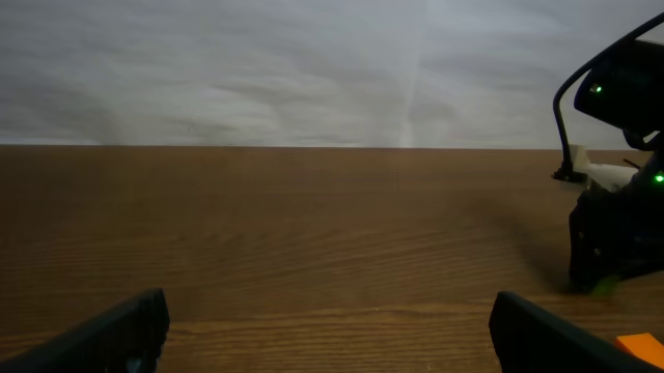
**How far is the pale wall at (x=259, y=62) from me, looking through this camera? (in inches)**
22.3

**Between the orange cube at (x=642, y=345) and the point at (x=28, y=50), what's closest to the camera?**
orange cube at (x=642, y=345)

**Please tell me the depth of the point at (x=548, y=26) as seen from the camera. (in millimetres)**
594

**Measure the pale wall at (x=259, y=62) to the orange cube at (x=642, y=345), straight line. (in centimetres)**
56.5

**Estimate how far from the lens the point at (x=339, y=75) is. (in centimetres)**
59.3

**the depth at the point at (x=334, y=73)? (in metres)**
0.590

